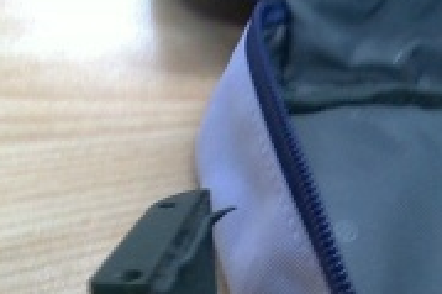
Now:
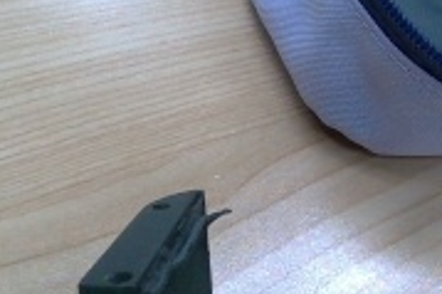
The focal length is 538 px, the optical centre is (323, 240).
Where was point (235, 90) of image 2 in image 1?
hidden
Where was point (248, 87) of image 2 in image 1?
hidden
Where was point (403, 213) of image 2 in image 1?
out of view
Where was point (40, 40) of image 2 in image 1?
out of view
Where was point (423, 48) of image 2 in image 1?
out of view
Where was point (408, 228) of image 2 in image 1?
out of view
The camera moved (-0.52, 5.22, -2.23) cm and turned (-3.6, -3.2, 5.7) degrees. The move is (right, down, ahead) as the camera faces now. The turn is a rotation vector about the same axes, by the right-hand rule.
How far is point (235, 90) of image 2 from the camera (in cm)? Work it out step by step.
Same point in image 1: hidden, so can't triangulate
Estimated depth ≈ 15.8 cm
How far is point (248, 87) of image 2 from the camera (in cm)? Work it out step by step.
Same point in image 1: hidden, so can't triangulate
Estimated depth ≈ 16.0 cm
